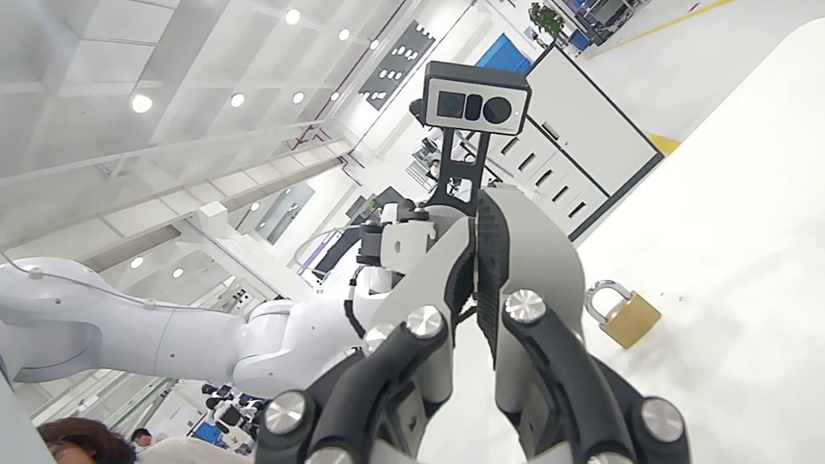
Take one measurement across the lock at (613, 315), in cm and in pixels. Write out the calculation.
Actual size ≈ 4.2 cm
Opposite edges: (602, 329), (634, 292)
Apparent size = sqrt((634 - 602)^2 + (329 - 292)^2) = 49 px
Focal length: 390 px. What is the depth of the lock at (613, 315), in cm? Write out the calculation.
Distance = focal length * actual size / apparent size = 390 * 4.2 / 49 = 33.4 cm
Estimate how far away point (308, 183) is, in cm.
579.7
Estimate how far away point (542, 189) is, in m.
2.26
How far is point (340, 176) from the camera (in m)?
5.78
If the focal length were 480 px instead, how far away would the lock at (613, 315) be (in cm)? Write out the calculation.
Distance = focal length * actual size / apparent size = 480 * 4.2 / 49 = 41.1 cm
